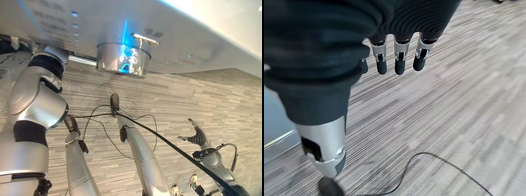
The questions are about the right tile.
### closest to cam between pixel <510, 13> and pixel <374, 155>? Reply in plain English.
Pixel <374, 155> is nearer.

### What margin of depth does pixel <476, 27> have over pixel <513, 78> (centimetres)? Reply in plain English.
Roughly 24.7 cm farther from the camera.

### distance camera pixel <368, 180>
Give it in centimetres. Reply in plain English.
I'd estimate 47.2 cm.

### From where this photo was taken, how far away is pixel <446, 64> (centimetres)? Reply in plain English.
Estimated at 82.7 cm.

### In three-dimensional space, how far apart are pixel <513, 78> and pixel <510, 13> (centimetres)? Reply in plain English.
That's roughly 106.8 cm.

